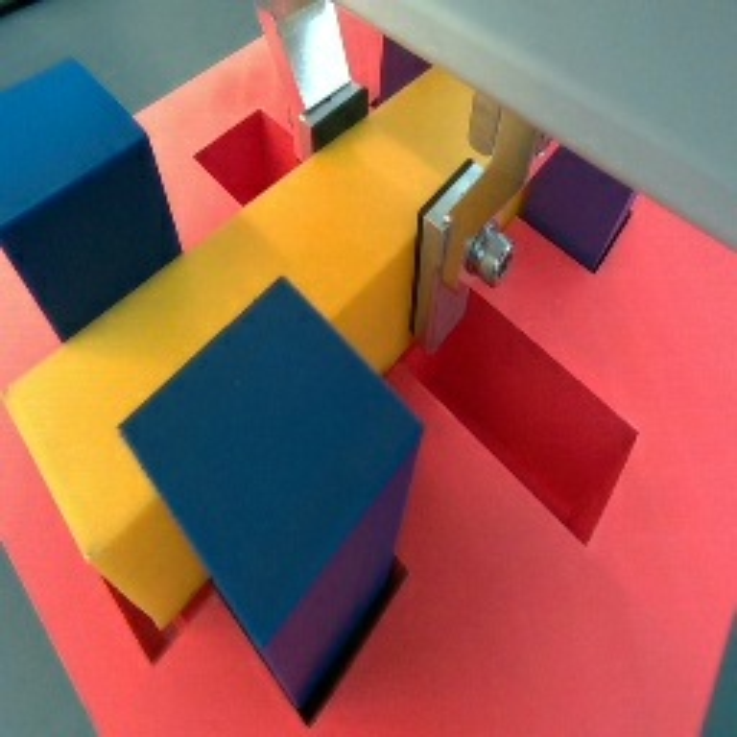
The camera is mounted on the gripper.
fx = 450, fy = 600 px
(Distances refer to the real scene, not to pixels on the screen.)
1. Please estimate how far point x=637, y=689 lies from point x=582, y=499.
approximately 60 millimetres
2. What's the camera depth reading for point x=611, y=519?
approximately 116 millimetres
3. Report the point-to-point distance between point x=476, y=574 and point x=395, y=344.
approximately 53 millimetres
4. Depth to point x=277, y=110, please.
approximately 185 millimetres
